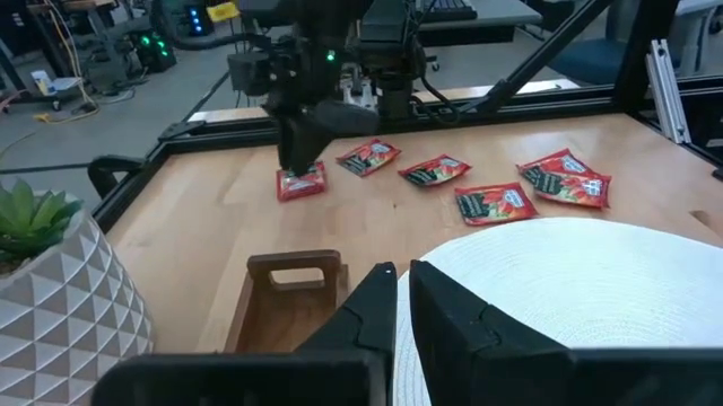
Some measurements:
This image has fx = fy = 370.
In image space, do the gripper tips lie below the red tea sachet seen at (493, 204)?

yes

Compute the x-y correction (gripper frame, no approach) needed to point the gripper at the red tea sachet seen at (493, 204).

0.128 m right and 0.077 m down

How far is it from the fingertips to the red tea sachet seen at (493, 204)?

roughly 0.314 m

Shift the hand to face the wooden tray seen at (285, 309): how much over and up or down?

0.077 m left and 0.131 m down

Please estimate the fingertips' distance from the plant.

roughly 0.226 m

